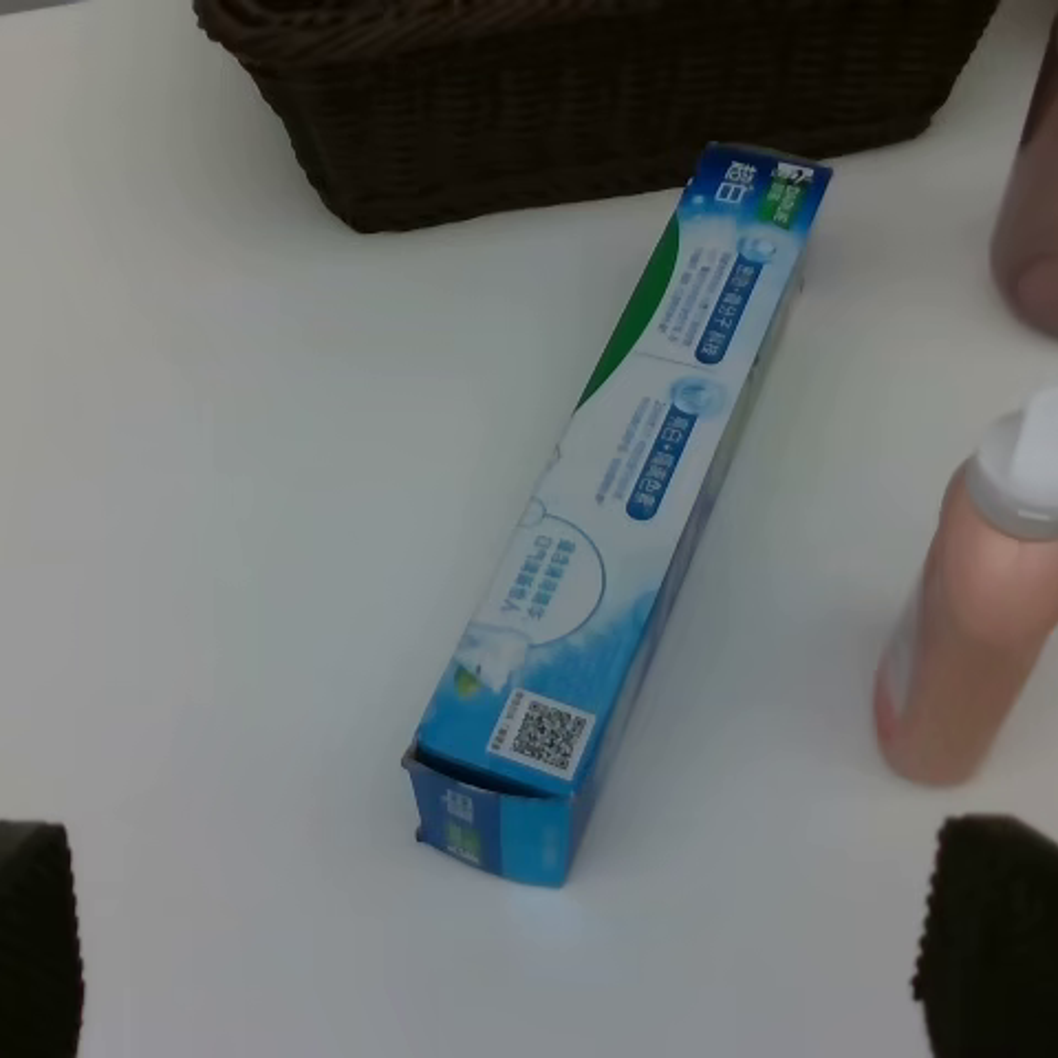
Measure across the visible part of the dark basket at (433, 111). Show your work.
Physical size ≈ 23.8 cm
Edges: (281, 115), (931, 115)
Size in pixels = 931 - 281 = 650 px
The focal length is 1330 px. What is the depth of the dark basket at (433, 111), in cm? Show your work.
Distance = focal length · physical size / size in pixels = 1330 · 23.8 / 650 = 48.7 cm
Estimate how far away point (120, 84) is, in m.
0.555
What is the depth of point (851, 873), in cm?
35.1
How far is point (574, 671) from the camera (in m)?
0.322
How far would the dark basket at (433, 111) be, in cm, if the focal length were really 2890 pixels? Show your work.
Distance = focal length · physical size / size in pixels = 2890 · 23.8 / 650 = 105.8 cm
